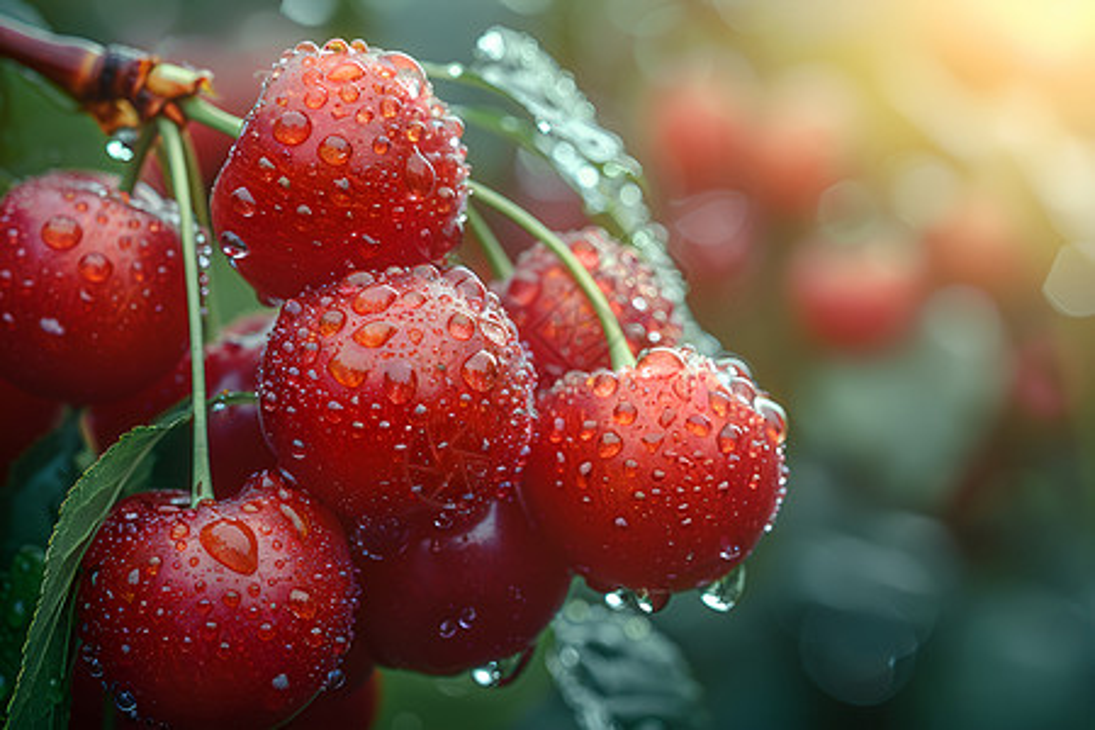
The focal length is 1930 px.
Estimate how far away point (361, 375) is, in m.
0.152
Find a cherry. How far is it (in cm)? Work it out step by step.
Position in the image: (397, 392)
Edges: (259, 380), (531, 405)
Size in pixels = √((531 − 259)² + (405 − 380)²) = 273 px
Physical size ≈ 2.2 cm
Depth = focal length × physical size / size in pixels = 1930 × 2.2 / 273 = 15.6 cm
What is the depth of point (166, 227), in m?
0.169
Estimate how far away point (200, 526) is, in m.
0.152
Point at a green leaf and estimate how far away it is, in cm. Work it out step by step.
Position in the image: (573, 149)
Edges: (480, 37), (716, 349)
Size in pixels = √((716 − 480)² + (349 − 37)²) = 391 px
Physical size ≈ 4.0 cm
Depth = focal length × physical size / size in pixels = 1930 × 4.0 / 391 = 19.7 cm
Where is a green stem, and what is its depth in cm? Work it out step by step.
Position in the image: (195, 312)
Edges: (171, 122), (205, 497)
Size in pixels = √((205 − 171)² + (497 − 122)²) = 377 px
Physical size ≈ 3.0 cm
Depth = focal length × physical size / size in pixels = 1930 × 3.0 / 377 = 15.4 cm
